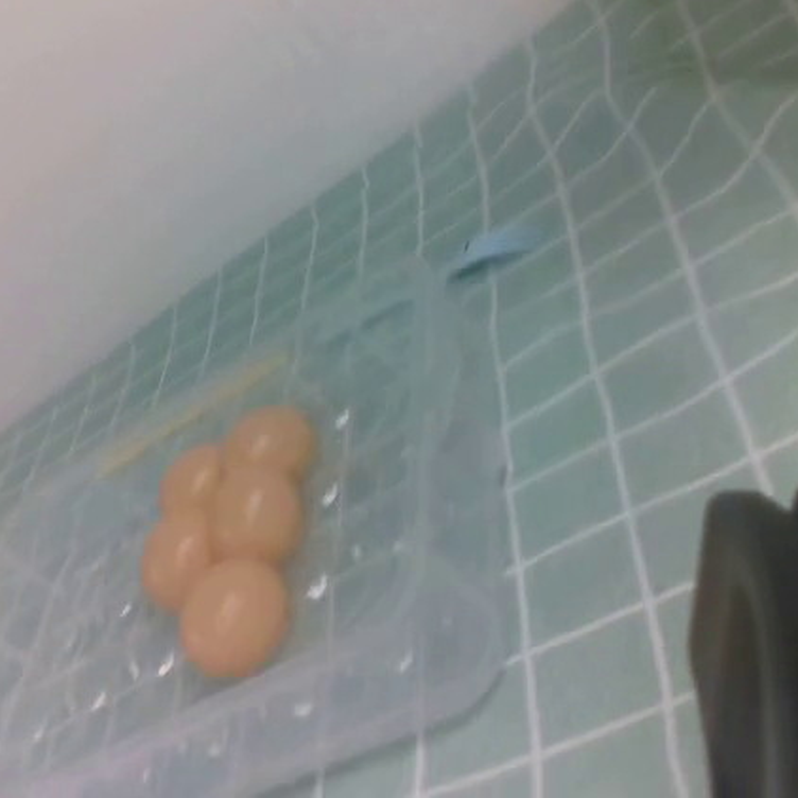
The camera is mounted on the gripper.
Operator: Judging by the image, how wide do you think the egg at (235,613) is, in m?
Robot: approx. 0.046 m
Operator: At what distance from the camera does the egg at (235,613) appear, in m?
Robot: approx. 0.462 m
